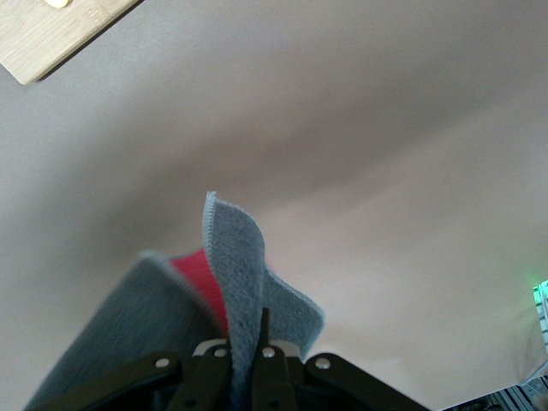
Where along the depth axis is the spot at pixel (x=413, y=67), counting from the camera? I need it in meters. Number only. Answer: 0.344
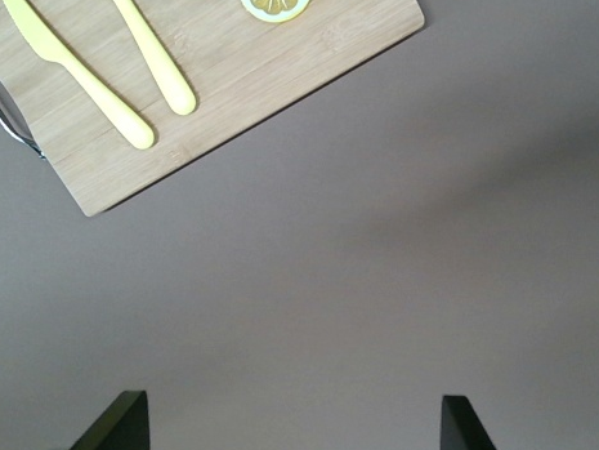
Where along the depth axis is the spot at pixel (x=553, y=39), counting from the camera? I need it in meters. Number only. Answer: 0.368
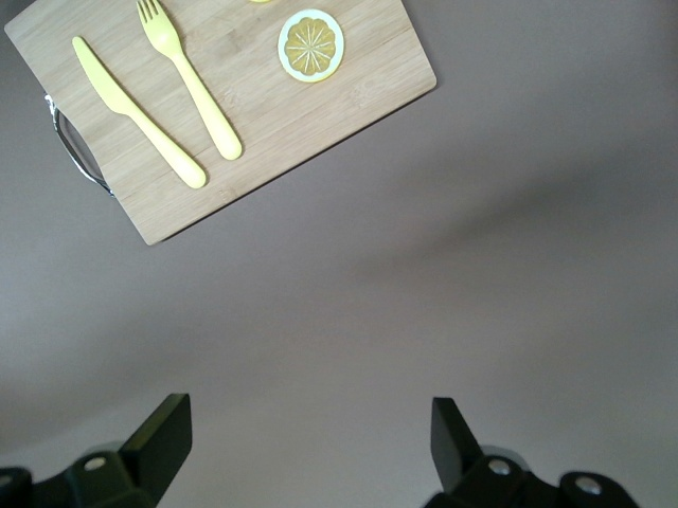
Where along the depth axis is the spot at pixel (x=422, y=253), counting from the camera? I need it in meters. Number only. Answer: 0.418
